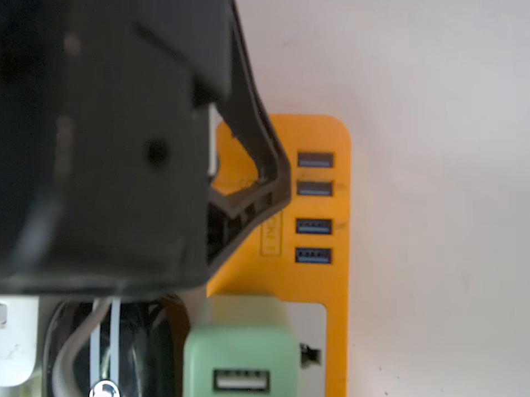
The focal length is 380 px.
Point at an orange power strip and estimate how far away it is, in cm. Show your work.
Location: (310, 285)
Edge pixels: (207, 293), (348, 295)
Span in pixels = √((348 - 207)² + (295 - 293)²) = 141 px
Real span ≈ 4.9 cm
Distance = focal length · real span / span in pixels = 380 · 4.9 / 141 = 13.2 cm
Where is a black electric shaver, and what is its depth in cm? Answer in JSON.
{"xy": [106, 390], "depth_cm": 13.5}
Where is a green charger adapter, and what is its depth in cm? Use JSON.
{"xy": [240, 350], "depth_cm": 8.2}
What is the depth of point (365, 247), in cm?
16.1
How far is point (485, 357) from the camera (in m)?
0.16
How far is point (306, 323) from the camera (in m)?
0.13
